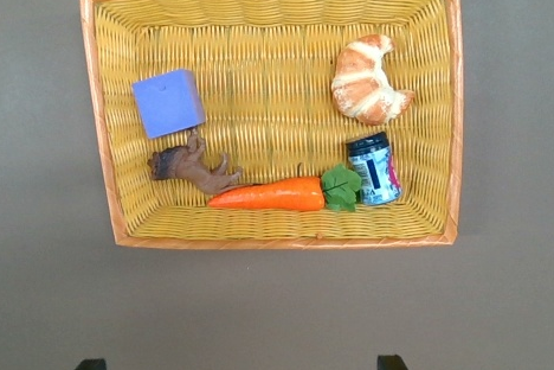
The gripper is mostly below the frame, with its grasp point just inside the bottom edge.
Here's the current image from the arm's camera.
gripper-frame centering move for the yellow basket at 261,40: left: 0.2 cm and up: 19.6 cm
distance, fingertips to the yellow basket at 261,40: 43.8 cm
